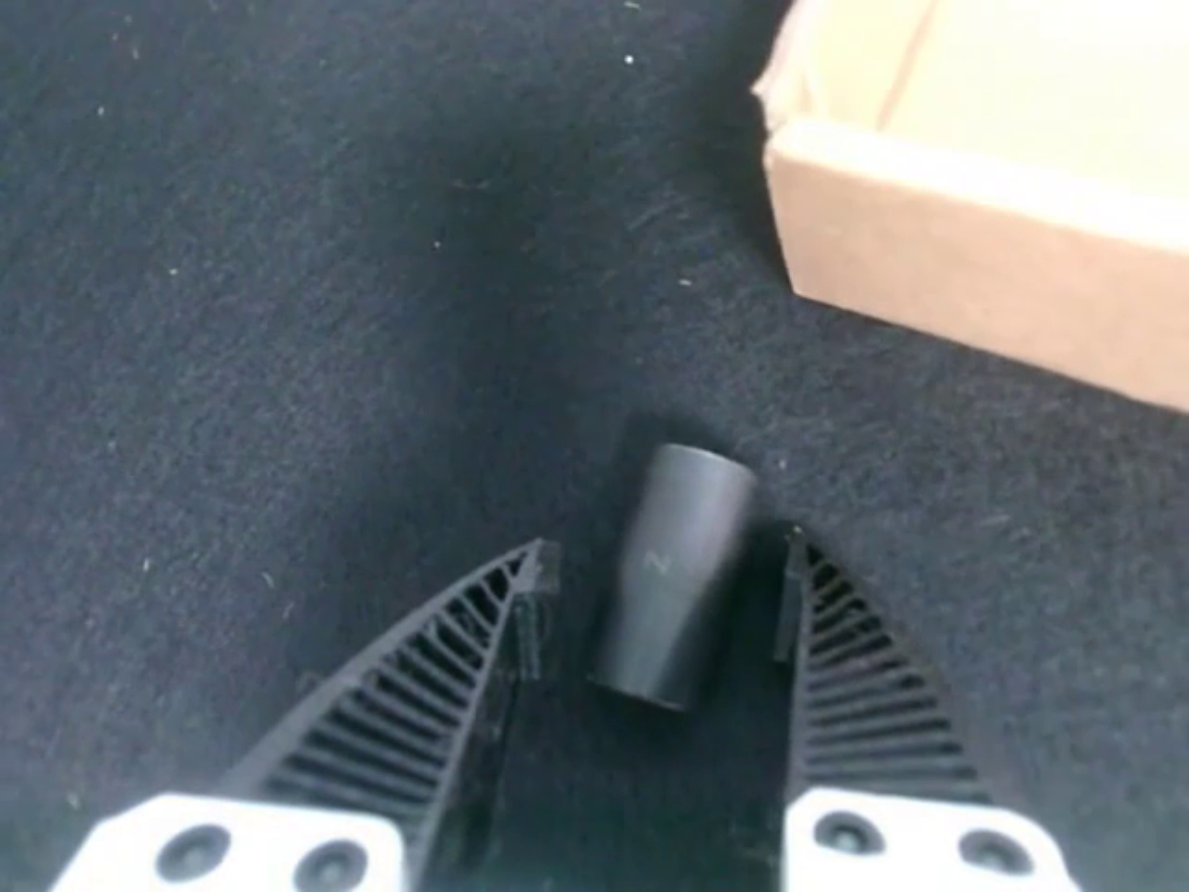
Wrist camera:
Operator: The dark sleeve — how wide is it in reality? A rough figure will do.
Robot: 2 cm
Operator: What's the real length of the dark sleeve, longest dimension? A rough figure will do.
Robot: 4 cm
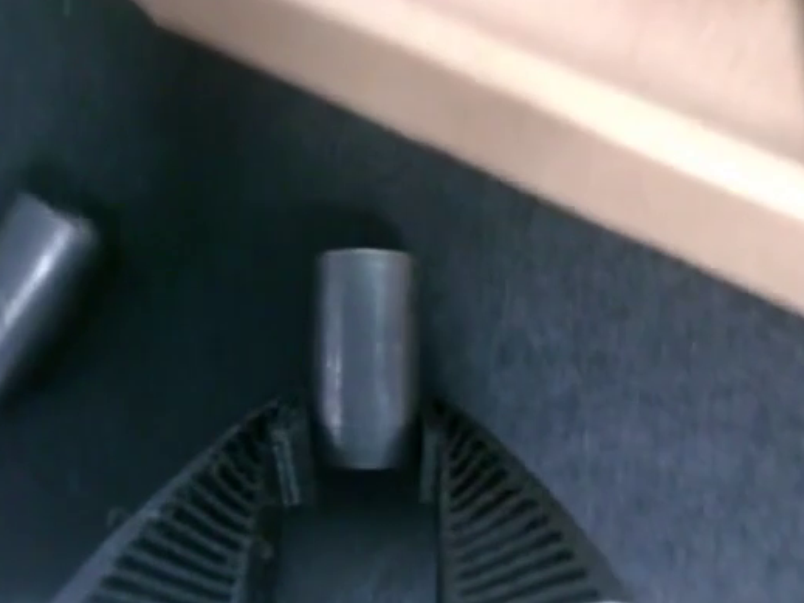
Operator: The dark grey sleeve — how wide is it in reality? A rough figure will do.
Robot: 2 cm
Operator: What's the real length of the dark grey sleeve, longest dimension? A rough figure will do.
Robot: 4 cm
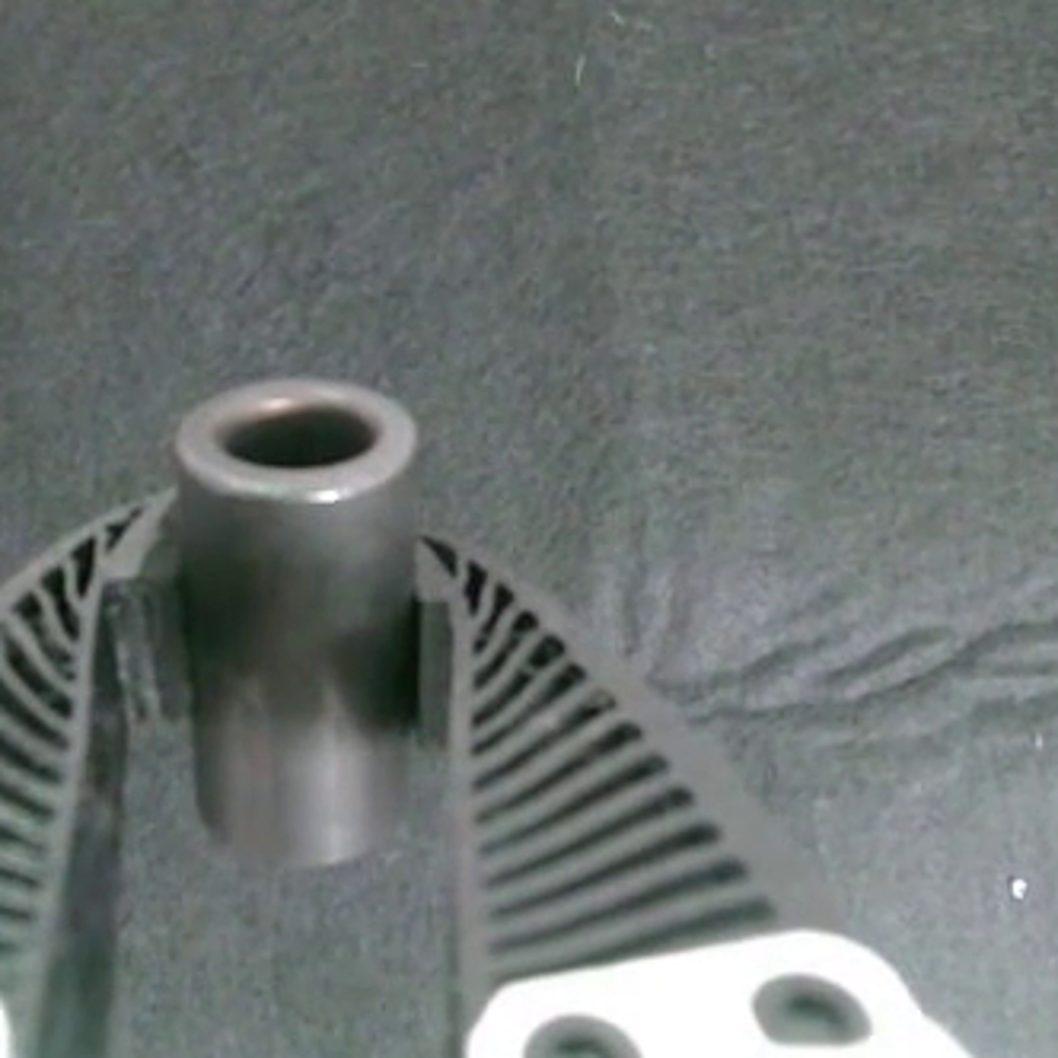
Operator: The sleeve — how wide is it in reality? A rough figure will do.
Robot: 2 cm
Operator: What's the real length of the sleeve, longest dimension? A rough figure will do.
Robot: 4 cm
